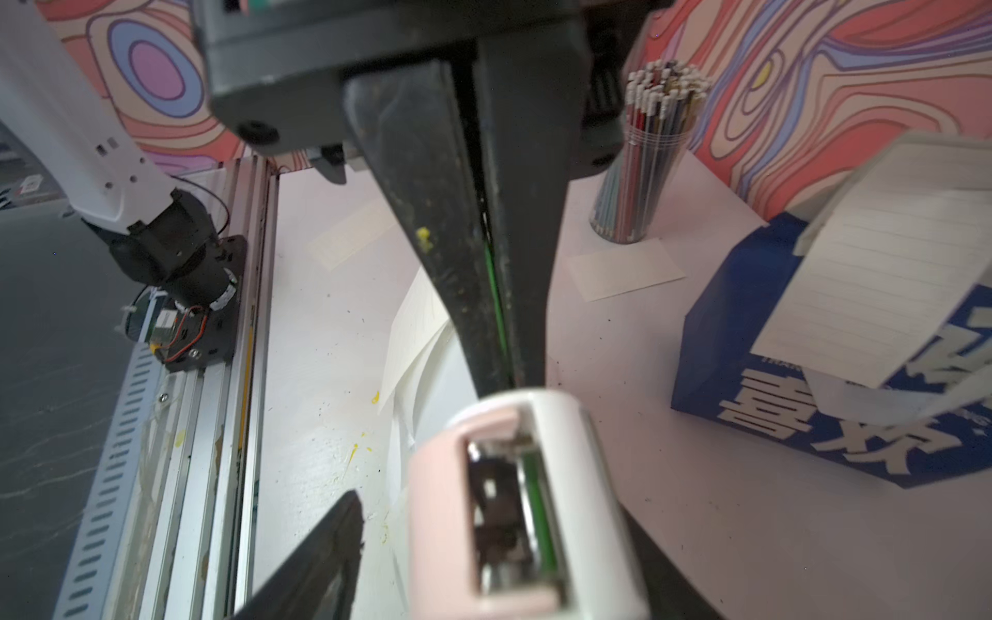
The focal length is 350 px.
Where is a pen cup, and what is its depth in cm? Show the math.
Pixel: (644, 177)
Endpoints: (612, 242), (657, 134)
Size in pixels = √((657 - 612)² + (242 - 134)²) = 117 px
True size ≈ 14.2 cm
Depth = focal length × true size / size in pixels = 350 × 14.2 / 117 = 42.5 cm
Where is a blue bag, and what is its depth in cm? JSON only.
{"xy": [805, 408], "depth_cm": 28.9}
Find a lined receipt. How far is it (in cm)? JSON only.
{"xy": [880, 279], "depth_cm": 20.1}
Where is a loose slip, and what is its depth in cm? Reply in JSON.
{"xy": [628, 274], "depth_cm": 46.5}
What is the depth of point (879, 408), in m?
0.25
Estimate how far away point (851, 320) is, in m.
0.22
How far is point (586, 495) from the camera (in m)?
0.06
